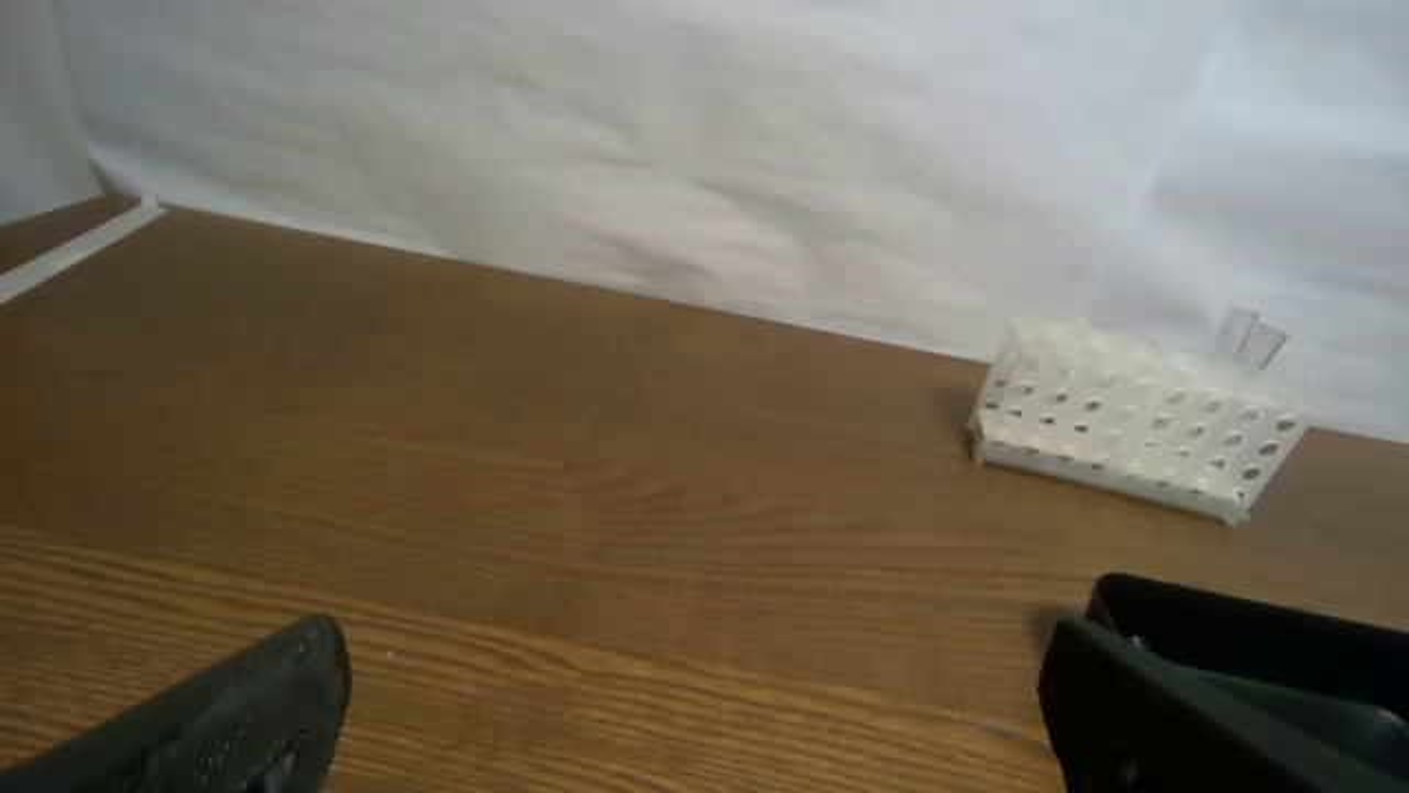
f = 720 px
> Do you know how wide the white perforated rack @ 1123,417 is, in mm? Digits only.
96
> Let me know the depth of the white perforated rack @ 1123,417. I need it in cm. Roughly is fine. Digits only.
45
